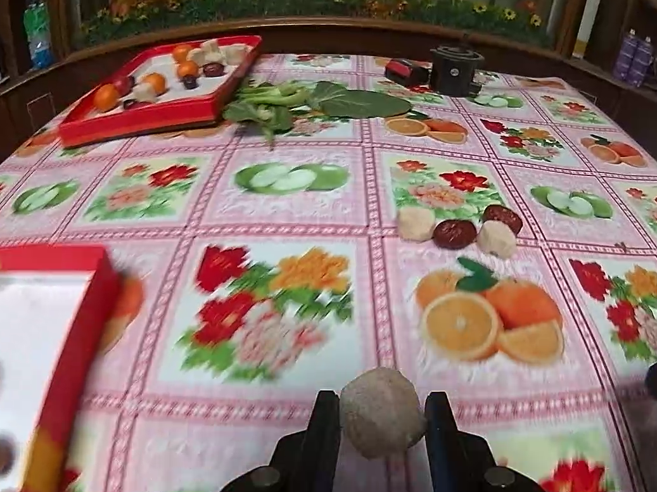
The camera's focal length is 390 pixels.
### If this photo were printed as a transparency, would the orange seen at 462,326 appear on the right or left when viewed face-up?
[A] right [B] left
[A]

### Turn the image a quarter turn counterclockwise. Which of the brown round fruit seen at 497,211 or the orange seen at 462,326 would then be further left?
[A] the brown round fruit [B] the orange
[A]

